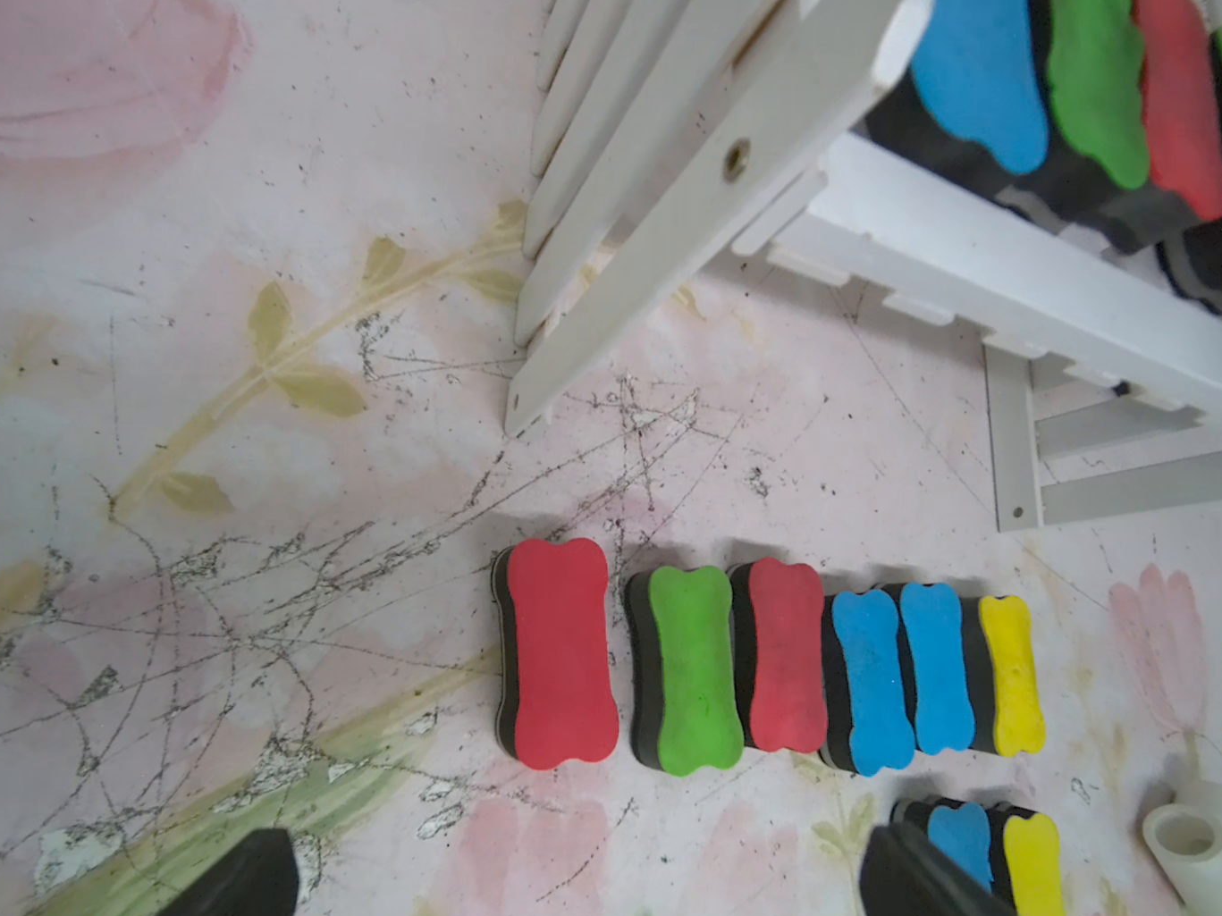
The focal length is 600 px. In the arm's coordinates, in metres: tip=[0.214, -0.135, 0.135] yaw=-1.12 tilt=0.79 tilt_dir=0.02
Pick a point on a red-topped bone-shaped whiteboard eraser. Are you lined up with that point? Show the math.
Red-topped bone-shaped whiteboard eraser: pixel (558, 718)
Where the gripper would land if lowered straight down: (441, 762)
Error right in the picture ≈ 0.033 m
Error up in the picture ≈ 0.014 m
Picture right, in the arm's axes = (cos(yaw), sin(yaw)) = (cos(-1.12), sin(-1.12)) = (0.436, -0.900)
Picture up, in the arm's axes = (-sin(yaw), cos(yaw)) = (0.900, 0.436)
Move = error right * picture right + error up * picture up = 0.033 * (0.436, -0.900) + 0.014 * (0.900, 0.436) = (0.027, -0.024) m
Goal = tip + move = (0.214, -0.135) + (0.027, -0.024) = (0.241, -0.159) m
Distance to move = sqrt(0.027^2 + (-0.024)^2) = 0.036 m
Lined up (within 0.02 m)? 0.036 >= 0.02, so no
